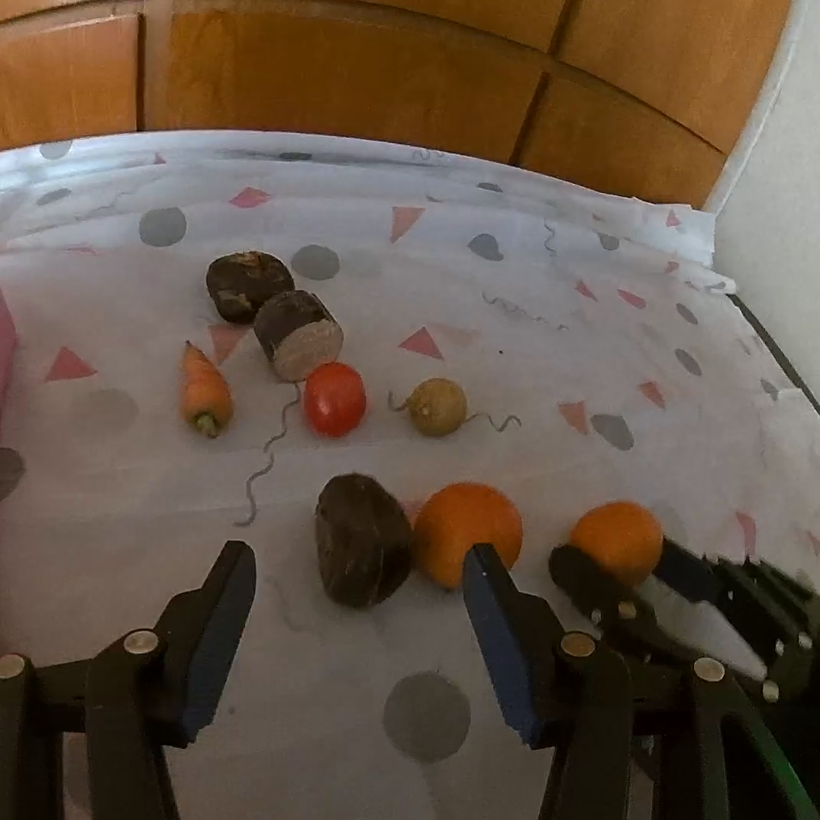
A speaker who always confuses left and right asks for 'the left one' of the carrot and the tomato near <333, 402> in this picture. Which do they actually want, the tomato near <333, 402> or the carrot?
The tomato

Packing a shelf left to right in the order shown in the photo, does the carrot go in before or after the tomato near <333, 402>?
Before

